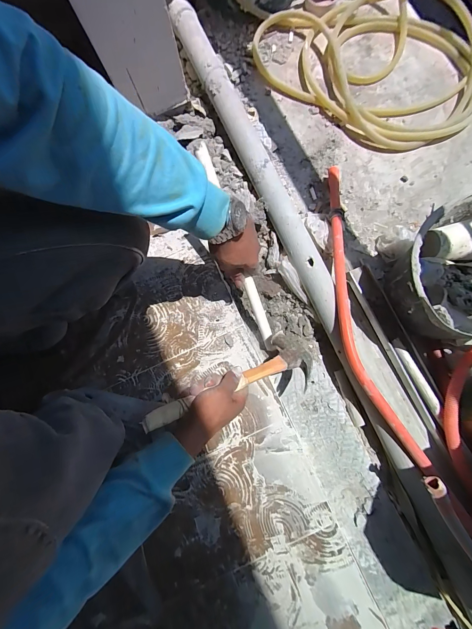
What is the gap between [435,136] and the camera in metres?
0.663

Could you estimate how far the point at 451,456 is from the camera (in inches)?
21.17

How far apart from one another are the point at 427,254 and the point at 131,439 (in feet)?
1.958

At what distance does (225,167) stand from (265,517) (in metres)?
0.729

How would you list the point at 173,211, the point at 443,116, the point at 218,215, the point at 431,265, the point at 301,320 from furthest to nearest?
the point at 443,116
the point at 301,320
the point at 431,265
the point at 218,215
the point at 173,211

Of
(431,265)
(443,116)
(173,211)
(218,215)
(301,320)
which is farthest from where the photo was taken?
(443,116)

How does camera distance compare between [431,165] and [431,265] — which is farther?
[431,165]

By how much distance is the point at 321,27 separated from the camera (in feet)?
2.330

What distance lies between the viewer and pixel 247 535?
518 millimetres

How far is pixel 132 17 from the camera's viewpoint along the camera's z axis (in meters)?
0.480

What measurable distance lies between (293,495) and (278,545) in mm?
90

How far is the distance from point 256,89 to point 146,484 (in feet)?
2.847

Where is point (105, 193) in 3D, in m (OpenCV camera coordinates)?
(-0.136, -0.126, 0.295)

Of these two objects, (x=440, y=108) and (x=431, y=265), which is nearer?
(x=431, y=265)

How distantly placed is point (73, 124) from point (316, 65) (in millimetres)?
752

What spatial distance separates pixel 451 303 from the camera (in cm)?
48.7

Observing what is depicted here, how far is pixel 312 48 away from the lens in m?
0.718

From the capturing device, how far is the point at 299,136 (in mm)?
693

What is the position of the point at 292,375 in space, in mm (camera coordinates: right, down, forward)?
(113, 123, 563)

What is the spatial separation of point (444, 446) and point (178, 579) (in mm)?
555

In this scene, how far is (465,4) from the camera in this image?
65.5cm

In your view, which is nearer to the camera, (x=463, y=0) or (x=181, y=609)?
(x=181, y=609)

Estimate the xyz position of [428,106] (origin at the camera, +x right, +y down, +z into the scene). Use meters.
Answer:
(0.466, -0.504, 0.683)
